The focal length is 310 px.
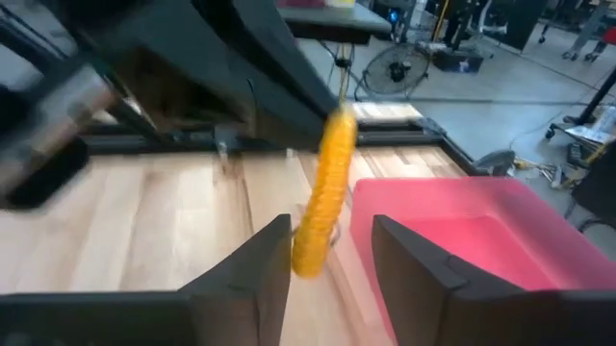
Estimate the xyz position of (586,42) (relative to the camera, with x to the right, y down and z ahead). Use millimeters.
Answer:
(4209, -1982, 4636)

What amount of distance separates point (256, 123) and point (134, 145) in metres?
0.419

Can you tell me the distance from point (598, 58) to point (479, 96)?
314.6 cm

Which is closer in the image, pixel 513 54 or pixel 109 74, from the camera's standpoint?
pixel 109 74

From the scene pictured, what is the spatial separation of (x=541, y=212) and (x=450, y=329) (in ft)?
1.448

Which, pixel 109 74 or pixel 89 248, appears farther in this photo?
pixel 89 248

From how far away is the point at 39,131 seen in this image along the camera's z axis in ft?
0.323

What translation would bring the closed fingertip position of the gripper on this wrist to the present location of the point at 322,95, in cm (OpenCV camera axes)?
(-0.4, -4.6, 0.0)

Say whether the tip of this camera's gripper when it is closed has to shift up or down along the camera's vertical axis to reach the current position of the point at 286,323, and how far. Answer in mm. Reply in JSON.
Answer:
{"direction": "down", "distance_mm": 124}

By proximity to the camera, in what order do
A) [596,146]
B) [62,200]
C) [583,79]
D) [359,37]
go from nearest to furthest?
[62,200] < [359,37] < [596,146] < [583,79]

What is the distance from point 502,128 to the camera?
2.752 meters

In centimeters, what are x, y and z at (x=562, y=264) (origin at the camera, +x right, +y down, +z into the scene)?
(31.3, 10.9, 37.6)

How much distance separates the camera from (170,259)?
1.100 feet

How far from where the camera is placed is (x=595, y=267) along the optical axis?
341mm

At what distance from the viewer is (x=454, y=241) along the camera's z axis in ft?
1.358

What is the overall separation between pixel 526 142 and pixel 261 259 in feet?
10.316

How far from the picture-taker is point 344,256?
37.0 centimetres

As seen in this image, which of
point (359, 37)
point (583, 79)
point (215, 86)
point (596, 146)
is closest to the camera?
point (215, 86)

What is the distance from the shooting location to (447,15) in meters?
3.884

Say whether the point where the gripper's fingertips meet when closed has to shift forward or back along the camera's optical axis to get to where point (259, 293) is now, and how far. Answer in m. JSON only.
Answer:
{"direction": "back", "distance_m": 0.051}

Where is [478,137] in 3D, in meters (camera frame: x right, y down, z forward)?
(1.423, -0.305, 2.548)

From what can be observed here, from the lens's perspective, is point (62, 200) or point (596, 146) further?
point (596, 146)

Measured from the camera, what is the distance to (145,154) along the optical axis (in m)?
0.469

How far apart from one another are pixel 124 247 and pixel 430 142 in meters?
0.532

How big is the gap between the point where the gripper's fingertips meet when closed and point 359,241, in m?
0.280

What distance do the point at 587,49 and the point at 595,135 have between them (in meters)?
3.550

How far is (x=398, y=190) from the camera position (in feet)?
1.328
